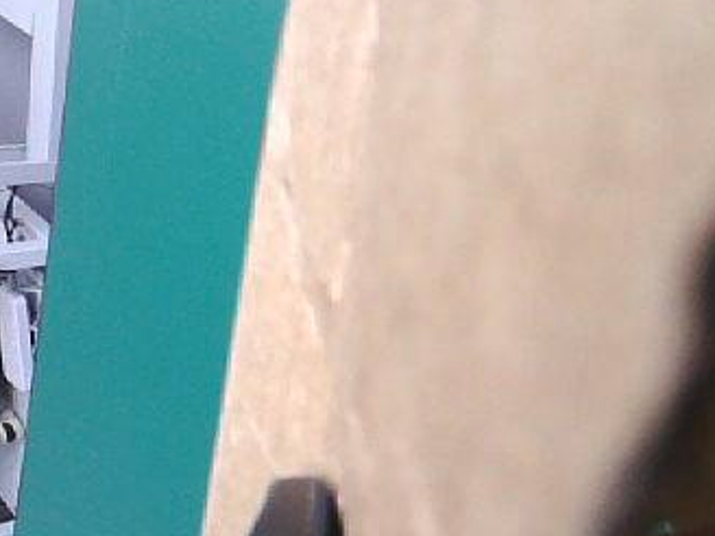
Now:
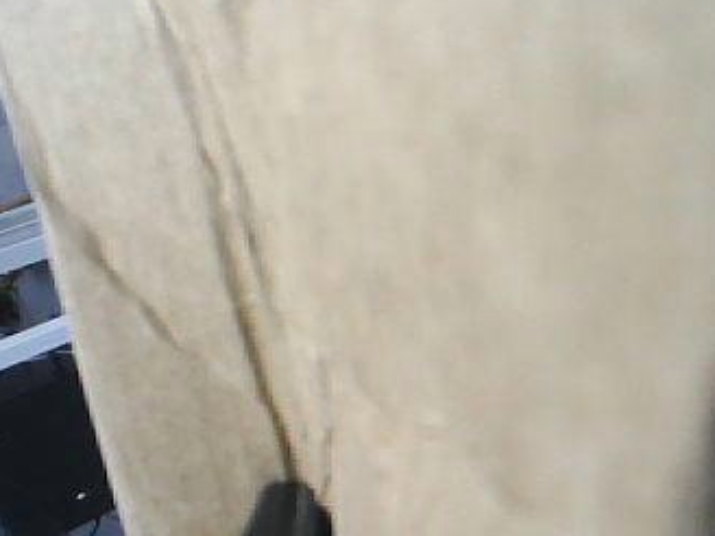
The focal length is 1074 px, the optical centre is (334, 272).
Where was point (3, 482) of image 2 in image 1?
out of view
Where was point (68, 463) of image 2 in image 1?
out of view
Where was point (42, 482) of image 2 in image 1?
out of view
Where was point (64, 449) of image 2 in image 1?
out of view
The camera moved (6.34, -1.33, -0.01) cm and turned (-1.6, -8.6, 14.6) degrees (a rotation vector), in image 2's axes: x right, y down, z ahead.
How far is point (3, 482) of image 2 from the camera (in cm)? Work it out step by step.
Same point in image 1: out of view, so can't triangulate
Depth ≈ 231.8 cm
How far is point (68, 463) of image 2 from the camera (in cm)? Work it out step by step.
Same point in image 1: out of view, so can't triangulate
Depth ≈ 237.9 cm
